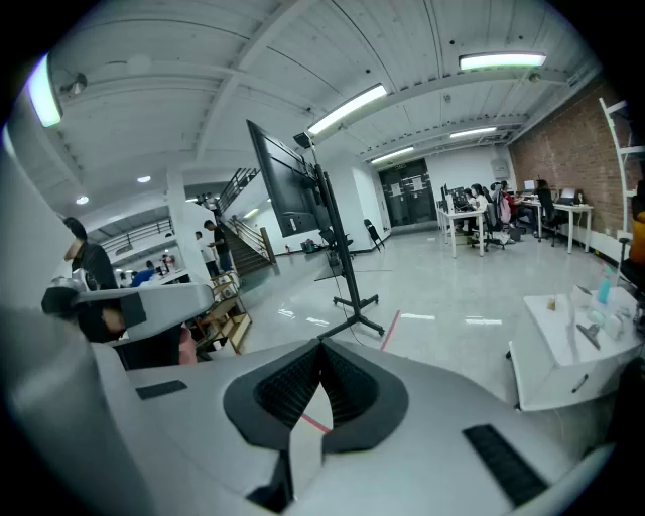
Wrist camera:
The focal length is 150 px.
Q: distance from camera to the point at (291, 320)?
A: 72.8in
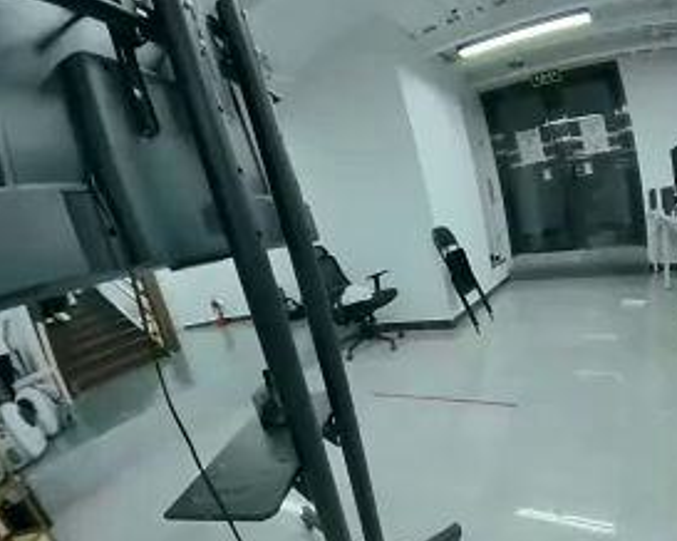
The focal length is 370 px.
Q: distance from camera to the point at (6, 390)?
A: 99.2in
